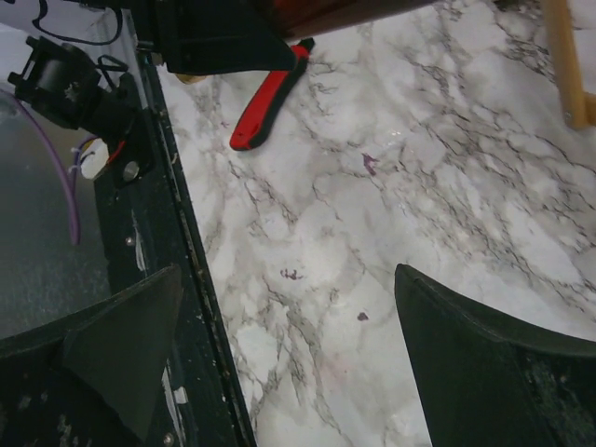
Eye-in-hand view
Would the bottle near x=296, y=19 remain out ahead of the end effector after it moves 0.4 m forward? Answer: no
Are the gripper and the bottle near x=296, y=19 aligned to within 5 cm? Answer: yes
